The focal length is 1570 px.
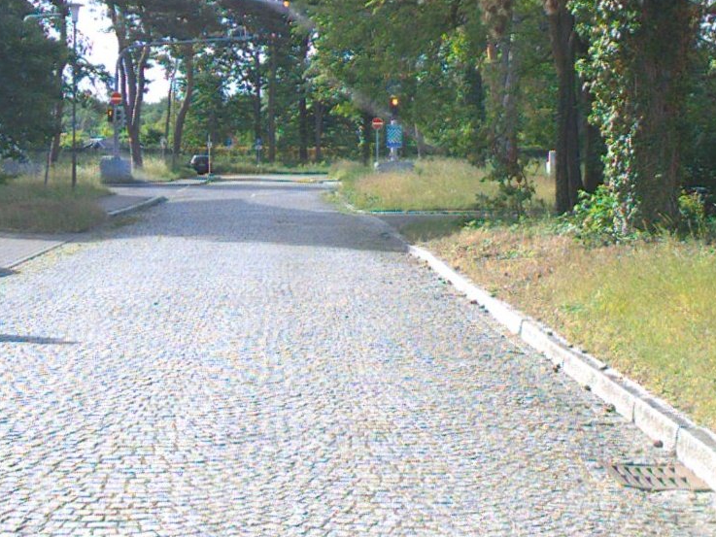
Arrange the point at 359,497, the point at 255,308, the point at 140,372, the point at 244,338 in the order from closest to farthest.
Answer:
the point at 359,497, the point at 140,372, the point at 244,338, the point at 255,308

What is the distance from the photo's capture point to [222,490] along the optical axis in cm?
727

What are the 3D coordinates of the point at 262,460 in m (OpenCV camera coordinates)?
(-0.48, 0.92, 7.97)

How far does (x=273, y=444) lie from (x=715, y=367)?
9.79 ft

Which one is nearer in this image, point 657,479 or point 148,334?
point 657,479

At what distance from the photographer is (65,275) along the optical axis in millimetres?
19971

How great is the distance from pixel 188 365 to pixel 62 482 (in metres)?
3.96

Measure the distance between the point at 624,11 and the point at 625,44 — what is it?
0.40 meters

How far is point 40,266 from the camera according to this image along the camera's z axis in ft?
73.3

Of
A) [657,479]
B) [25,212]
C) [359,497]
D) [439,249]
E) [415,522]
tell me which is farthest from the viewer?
[25,212]

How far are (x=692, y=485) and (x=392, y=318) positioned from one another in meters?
7.15

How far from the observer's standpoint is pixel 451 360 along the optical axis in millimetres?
11952

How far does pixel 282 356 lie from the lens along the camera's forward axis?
11.6m

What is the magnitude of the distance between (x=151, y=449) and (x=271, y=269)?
12380 mm

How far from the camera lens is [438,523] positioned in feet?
21.9

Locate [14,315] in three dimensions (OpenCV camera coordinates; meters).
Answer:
(-3.31, 0.43, 15.05)

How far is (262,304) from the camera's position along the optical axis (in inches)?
625

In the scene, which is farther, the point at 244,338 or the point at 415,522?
the point at 244,338

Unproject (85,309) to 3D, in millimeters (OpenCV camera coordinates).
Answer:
(-2649, 382, 15263)

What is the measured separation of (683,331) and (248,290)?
7044 mm

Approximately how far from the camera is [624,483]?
784 centimetres

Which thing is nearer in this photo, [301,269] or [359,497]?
[359,497]

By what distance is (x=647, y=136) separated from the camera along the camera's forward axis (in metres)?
19.3
